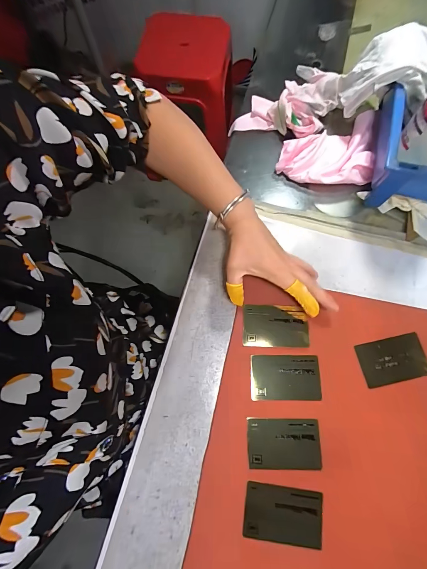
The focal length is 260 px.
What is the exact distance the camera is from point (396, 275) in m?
0.38

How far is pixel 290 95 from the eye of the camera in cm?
43.6

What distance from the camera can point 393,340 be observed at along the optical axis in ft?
1.12

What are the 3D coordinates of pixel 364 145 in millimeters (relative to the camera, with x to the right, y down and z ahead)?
(244, -225, 428)

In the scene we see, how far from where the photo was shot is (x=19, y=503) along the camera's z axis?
17.3cm

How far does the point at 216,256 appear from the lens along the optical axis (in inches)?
14.85

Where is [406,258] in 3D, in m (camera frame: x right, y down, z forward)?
(0.277, -0.038, 0.380)

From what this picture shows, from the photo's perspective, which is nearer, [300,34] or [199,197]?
[199,197]

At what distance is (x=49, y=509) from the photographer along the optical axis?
181 millimetres

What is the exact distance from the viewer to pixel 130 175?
1.31 meters

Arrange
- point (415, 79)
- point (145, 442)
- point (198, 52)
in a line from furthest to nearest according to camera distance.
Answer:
point (198, 52), point (415, 79), point (145, 442)

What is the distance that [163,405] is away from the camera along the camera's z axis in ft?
1.07

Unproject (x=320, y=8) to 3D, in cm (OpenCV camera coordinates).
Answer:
(42.9, -110.6, 105.9)

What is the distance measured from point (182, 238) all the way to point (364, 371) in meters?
1.05

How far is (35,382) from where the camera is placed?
16.4 centimetres

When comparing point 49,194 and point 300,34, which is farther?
point 300,34

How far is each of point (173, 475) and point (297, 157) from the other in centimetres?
46.7

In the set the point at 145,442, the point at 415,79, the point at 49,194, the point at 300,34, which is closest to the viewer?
the point at 49,194

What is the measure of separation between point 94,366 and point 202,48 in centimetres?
135.7

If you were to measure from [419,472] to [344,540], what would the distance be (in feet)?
0.37

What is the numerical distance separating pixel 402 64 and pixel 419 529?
0.56m

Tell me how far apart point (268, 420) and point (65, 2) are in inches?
88.96

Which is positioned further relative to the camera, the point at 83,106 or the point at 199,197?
the point at 199,197
